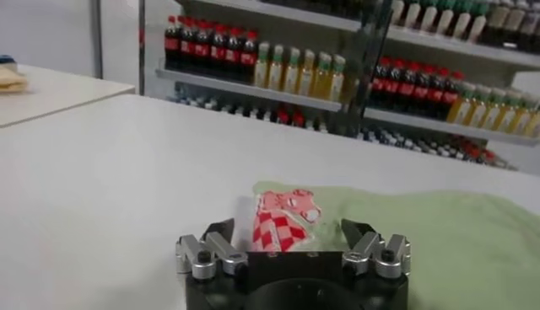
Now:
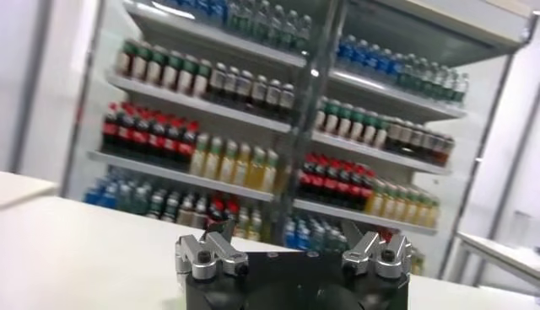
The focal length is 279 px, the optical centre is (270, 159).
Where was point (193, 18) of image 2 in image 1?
out of view
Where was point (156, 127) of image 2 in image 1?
[216, 38]
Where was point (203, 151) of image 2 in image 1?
[266, 60]
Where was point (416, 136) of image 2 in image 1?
[530, 20]
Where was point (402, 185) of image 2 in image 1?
[498, 87]
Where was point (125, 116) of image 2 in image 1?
[184, 29]
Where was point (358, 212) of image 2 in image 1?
[438, 121]
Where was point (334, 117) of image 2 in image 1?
[417, 7]
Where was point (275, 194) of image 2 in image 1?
[343, 103]
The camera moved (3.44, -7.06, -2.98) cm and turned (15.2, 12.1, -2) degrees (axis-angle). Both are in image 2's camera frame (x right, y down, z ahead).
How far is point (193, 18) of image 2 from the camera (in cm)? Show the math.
Match in image 1: out of view, so can't triangulate
Depth ≈ 134.7 cm
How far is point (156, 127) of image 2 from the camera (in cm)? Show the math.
Match in image 1: (216, 38)
Lens distortion: small
Corrected for the turn = (216, 38) rotated by (-15.2, -12.1, 2) degrees = (161, 111)
Disparity in y = 111 - 127 = -16 px
Pixels from centre = 111 - 159 = -48 px
Depth = (focal length · move down - pixels from centre · move ahead) / disparity = (279 · (-7.06) - (-48) · (-2.98)) / (-16) = (-1969.74 - 143.04) / (-16) = -2112.78 / (-16) = 132.0 cm
